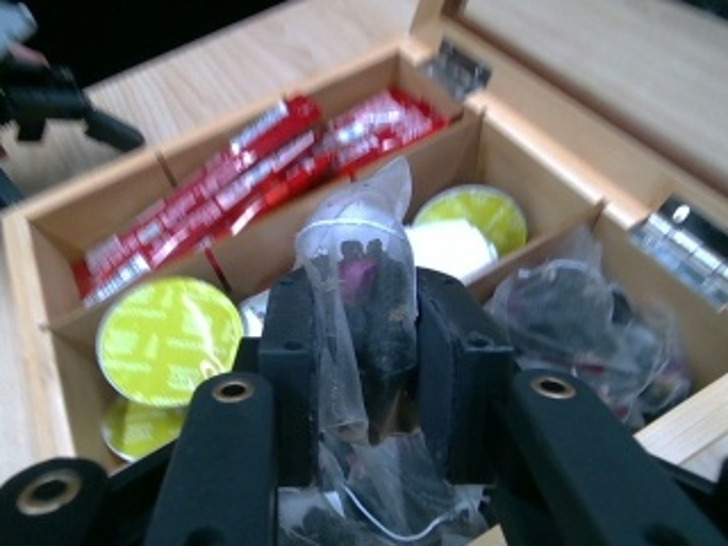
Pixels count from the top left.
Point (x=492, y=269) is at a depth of 181 millimeters.
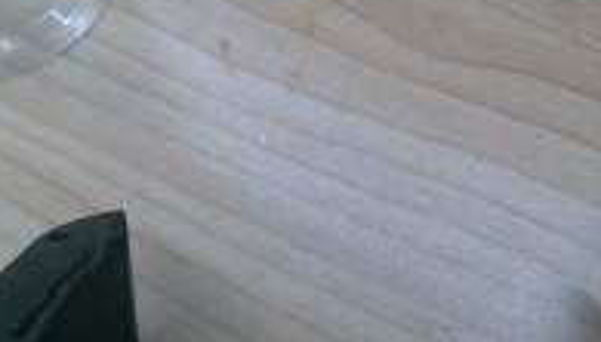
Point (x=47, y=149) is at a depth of 124 millimeters.
